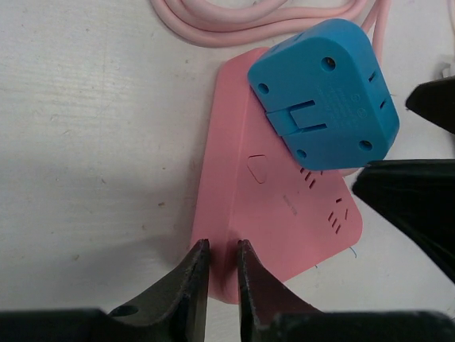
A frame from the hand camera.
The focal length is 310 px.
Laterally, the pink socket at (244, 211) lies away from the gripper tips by 1.0 cm right.
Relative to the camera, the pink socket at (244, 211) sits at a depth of 15.1 cm.
